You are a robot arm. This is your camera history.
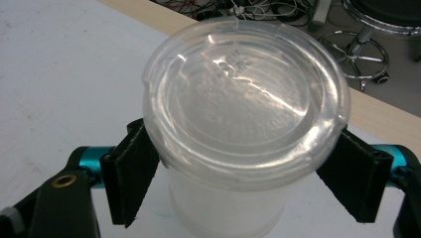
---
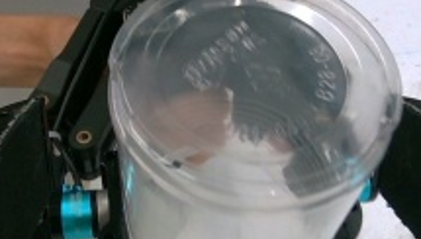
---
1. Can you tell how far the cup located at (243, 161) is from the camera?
Maybe 69 mm.
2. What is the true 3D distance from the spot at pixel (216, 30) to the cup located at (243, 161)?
Looks like 28 mm.
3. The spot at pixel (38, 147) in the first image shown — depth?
It's roughly 244 mm from the lens.
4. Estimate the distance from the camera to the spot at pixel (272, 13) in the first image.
Estimated at 1435 mm.
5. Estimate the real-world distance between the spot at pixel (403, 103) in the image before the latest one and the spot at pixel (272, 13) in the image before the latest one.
Around 912 mm, point to point.
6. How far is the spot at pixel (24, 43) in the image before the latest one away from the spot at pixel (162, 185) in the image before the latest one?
Roughly 324 mm in a straight line.
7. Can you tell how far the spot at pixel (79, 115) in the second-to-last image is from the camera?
Close to 265 mm.
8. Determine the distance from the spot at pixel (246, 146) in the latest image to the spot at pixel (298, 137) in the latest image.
About 9 mm, straight-line.
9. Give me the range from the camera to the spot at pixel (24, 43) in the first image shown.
It's roughly 333 mm from the lens.
